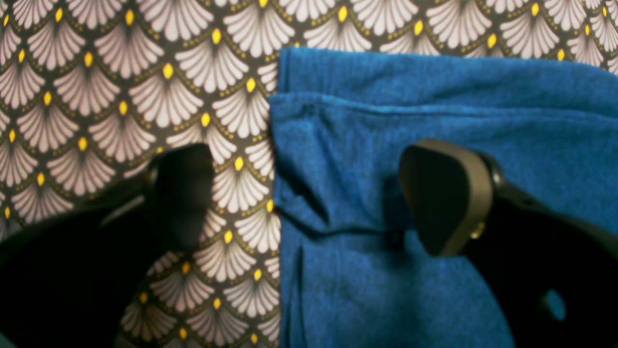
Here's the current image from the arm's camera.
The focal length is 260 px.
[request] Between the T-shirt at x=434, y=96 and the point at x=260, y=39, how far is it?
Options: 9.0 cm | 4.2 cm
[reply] 9.0 cm
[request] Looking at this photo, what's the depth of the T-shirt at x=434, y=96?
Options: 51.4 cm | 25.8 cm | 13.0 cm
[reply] 13.0 cm
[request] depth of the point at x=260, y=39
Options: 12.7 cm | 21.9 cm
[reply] 12.7 cm
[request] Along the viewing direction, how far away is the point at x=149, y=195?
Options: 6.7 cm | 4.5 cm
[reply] 6.7 cm
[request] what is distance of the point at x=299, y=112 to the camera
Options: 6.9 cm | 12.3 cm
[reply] 12.3 cm
